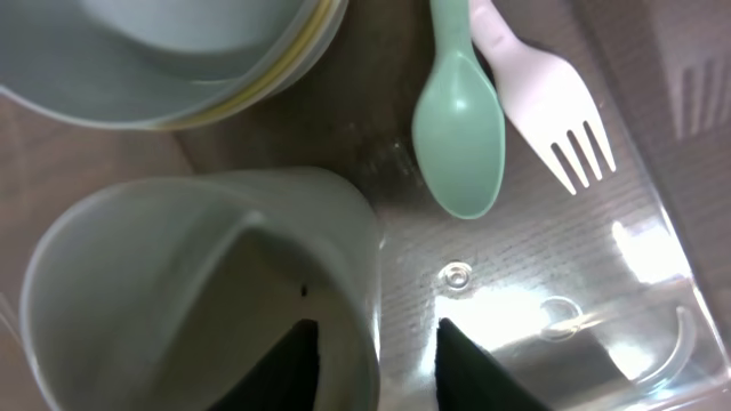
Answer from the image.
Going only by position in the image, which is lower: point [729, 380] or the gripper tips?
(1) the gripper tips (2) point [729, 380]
(2) point [729, 380]

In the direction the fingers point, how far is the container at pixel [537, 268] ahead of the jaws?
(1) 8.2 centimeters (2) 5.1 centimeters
(2) 5.1 centimeters

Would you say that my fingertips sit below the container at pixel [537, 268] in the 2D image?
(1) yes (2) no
(1) yes

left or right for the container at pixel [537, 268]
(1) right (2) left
(1) right

